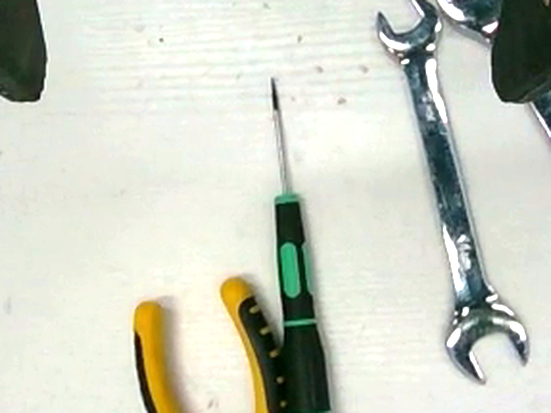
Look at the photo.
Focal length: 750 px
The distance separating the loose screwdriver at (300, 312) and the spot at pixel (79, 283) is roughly 3.9 inches.
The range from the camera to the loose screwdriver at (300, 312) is 11.4 inches.
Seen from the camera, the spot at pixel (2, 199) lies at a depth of 13.0 inches.
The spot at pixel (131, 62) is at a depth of 12.6 inches.
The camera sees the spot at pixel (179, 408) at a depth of 12.1 inches.
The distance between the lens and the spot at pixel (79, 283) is 12.6 inches.
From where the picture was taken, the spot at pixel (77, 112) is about 12.7 inches away.
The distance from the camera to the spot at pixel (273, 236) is 12.0 inches.
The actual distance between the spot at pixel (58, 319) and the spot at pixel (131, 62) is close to 4.5 inches.
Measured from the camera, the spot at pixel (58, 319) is 12.7 inches away.
